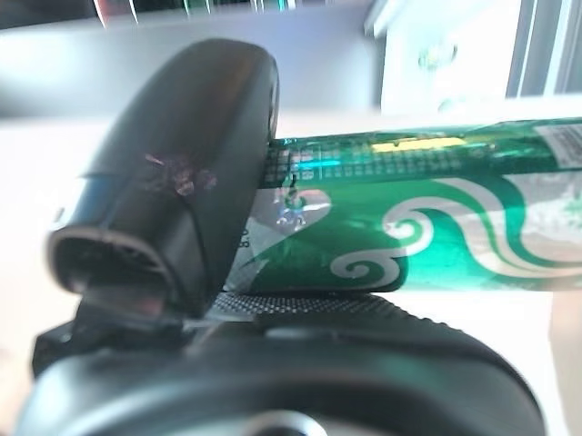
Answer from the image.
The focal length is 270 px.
1. For this image, determine the depth of the can at (x=436, y=219).
7.6 centimeters
2. Depth of the spot at pixel (x=463, y=222) from the viewer?
7.6 centimeters
3. Distance of the spot at pixel (x=317, y=252) from the lens?
7.6 centimeters
4. Taking depth into account, what's the distance between the can at (x=436, y=219) and the spot at pixel (x=306, y=280)?
3.9 centimeters
